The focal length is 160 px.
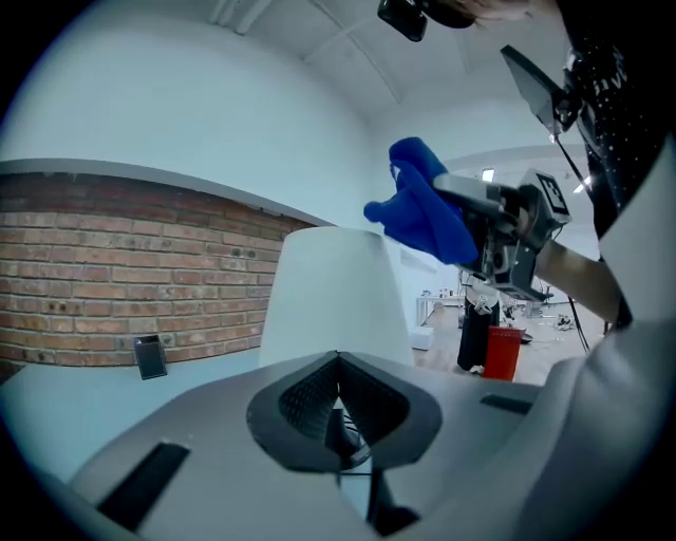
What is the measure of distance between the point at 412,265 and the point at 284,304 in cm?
278.5

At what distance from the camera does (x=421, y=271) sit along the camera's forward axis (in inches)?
123.94

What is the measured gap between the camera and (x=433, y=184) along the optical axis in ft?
0.476

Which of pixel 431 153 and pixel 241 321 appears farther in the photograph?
pixel 241 321

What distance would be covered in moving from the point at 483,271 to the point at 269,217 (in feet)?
2.865

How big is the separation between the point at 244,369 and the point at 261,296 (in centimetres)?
34.3

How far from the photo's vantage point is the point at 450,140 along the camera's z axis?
3.546 ft

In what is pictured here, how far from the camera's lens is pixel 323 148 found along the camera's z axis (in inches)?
37.21

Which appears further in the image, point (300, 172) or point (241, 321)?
point (300, 172)

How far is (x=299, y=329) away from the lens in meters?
0.147

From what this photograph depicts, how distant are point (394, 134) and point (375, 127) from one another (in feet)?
1.118

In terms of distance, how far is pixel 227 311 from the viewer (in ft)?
1.957

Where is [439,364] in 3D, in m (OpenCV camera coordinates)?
(1.400, 1.251, 1.772)

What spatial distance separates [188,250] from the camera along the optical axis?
1.609 ft

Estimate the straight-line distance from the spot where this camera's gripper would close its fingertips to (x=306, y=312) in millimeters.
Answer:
57

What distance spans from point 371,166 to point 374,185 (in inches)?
9.82

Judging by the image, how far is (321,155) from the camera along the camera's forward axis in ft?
3.033

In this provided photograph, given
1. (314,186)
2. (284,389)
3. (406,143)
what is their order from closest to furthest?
(284,389)
(406,143)
(314,186)

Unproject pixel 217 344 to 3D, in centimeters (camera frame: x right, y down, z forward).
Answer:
(-50.1, 30.5, 54.1)

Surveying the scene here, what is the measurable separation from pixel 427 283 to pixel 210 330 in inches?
158.69

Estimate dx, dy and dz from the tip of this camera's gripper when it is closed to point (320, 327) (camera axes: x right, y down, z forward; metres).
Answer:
(-0.023, -0.002, 0.034)

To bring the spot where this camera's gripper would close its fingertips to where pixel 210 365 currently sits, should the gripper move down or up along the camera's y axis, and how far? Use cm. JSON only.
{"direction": "down", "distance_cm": 29.7}

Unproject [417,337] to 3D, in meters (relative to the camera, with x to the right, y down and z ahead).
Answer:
(1.330, 1.078, 2.356)

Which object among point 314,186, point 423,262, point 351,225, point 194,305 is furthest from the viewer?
point 423,262

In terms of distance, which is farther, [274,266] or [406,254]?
[406,254]

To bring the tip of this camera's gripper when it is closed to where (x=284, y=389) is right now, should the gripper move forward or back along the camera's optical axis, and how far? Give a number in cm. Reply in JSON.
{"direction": "back", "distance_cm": 5.0}

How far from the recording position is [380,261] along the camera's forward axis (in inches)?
6.78
